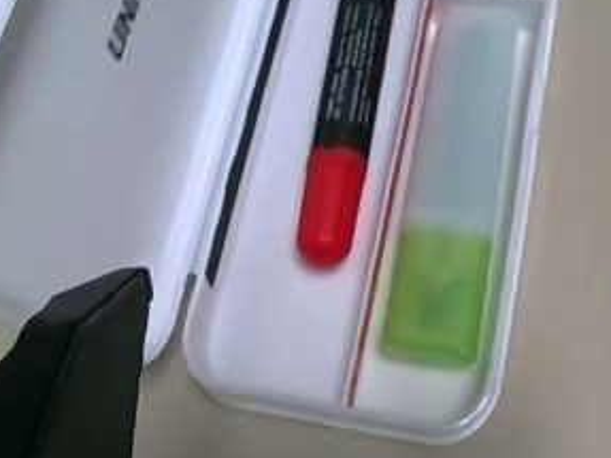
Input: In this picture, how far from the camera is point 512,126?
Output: about 25.1 centimetres
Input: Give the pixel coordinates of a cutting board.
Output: no cutting board visible
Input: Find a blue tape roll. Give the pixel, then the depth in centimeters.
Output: not in frame
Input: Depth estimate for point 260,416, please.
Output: about 23.0 centimetres
